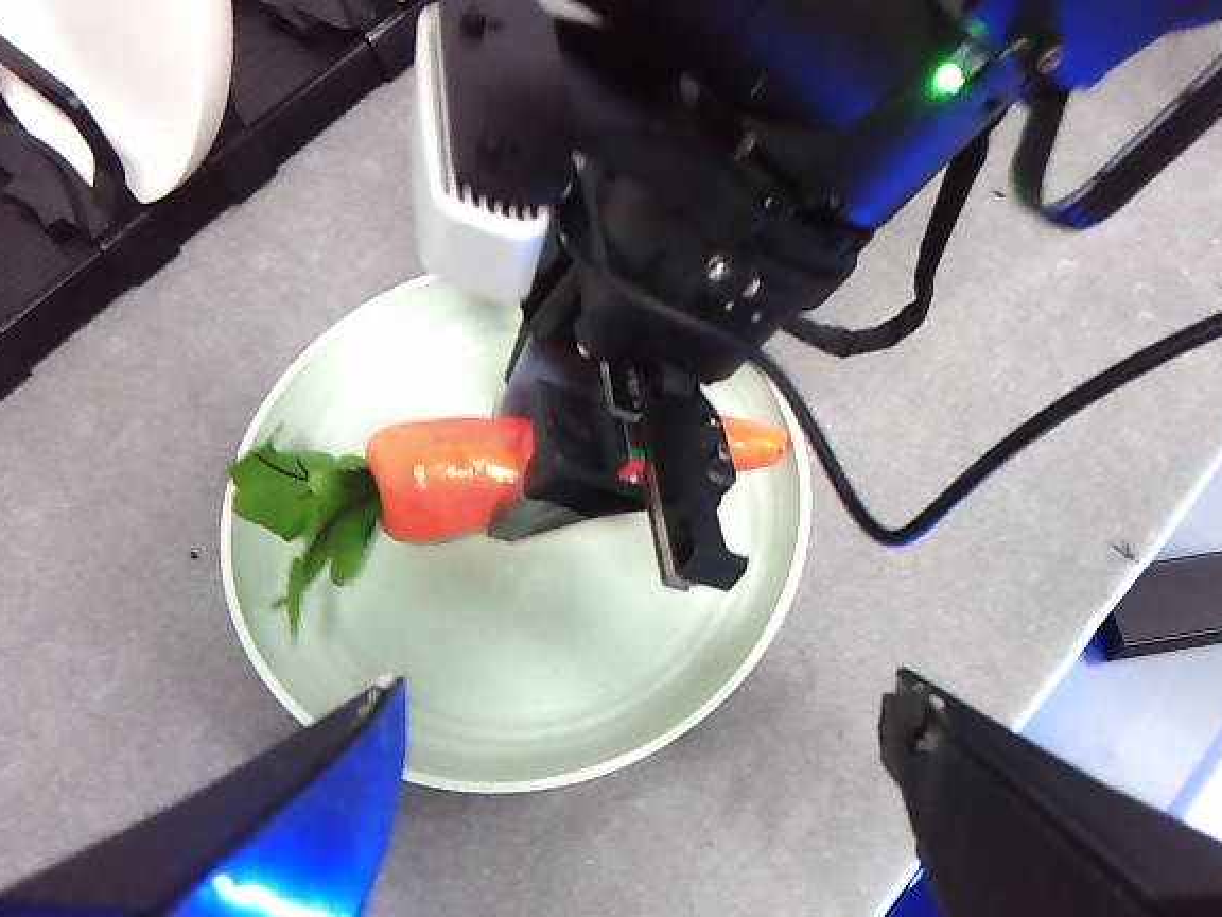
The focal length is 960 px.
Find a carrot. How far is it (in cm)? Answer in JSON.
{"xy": [446, 474], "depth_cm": 29.6}
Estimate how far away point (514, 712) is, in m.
0.321
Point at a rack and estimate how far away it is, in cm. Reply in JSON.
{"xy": [81, 236], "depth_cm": 39.9}
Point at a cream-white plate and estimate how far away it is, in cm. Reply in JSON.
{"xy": [147, 88], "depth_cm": 38.0}
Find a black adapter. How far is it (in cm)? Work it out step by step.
Location: (1195, 601)
Endpoints: (1179, 558), (1194, 646)
Apparent size = sqrt((1194 - 1179)^2 + (646 - 558)^2) = 89 px
Physical size ≈ 10.0 cm
Distance = focal length * physical size / apparent size = 960 * 10.0 / 89 = 107.9 cm
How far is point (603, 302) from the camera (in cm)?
23.0
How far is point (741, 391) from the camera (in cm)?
35.2
